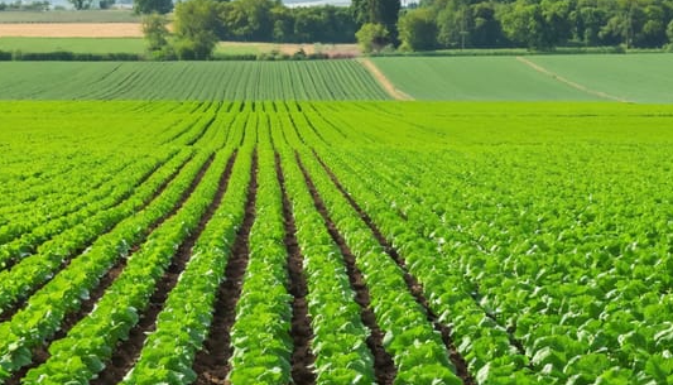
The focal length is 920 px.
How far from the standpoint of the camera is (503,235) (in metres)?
19.7

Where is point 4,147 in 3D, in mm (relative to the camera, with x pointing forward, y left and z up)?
(49283, 18092, 2509)

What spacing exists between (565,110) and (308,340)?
233ft

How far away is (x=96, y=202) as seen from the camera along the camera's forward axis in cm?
2725

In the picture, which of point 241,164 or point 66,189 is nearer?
point 66,189

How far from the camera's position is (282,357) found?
10.9m

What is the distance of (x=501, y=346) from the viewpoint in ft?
35.4

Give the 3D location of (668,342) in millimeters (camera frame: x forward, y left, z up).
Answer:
(10574, -3678, -1678)

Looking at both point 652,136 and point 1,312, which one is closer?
point 1,312

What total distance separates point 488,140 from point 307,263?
39.6m

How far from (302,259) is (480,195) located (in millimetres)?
8804

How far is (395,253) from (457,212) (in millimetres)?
3759

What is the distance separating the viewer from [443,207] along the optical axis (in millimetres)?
24830

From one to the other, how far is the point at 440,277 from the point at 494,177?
1826cm

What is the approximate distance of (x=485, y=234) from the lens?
20.4 m

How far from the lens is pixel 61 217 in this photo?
24184mm

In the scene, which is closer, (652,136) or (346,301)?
(346,301)

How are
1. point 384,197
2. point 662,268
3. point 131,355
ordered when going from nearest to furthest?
point 131,355 → point 662,268 → point 384,197

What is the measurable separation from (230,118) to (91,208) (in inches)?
2003

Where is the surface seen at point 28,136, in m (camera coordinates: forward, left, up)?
(56.39, 19.16, 3.49)

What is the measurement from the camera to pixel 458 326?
1203 cm

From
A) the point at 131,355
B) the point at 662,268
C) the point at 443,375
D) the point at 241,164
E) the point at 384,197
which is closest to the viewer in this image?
the point at 443,375

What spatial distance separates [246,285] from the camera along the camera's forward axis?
14.9 meters
